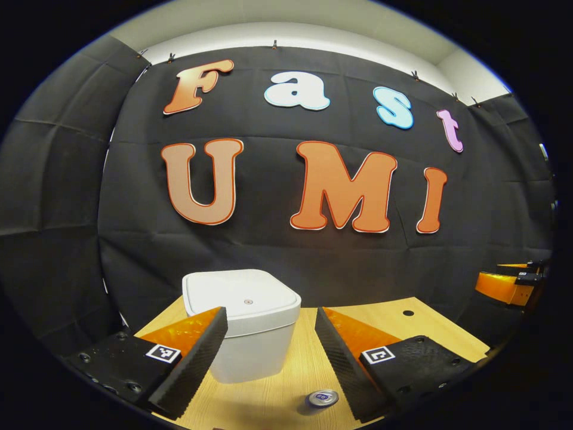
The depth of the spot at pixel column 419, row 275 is 706 mm.
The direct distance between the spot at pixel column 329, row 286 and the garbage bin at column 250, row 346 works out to 481 mm.
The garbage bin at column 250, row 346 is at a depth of 273 mm.
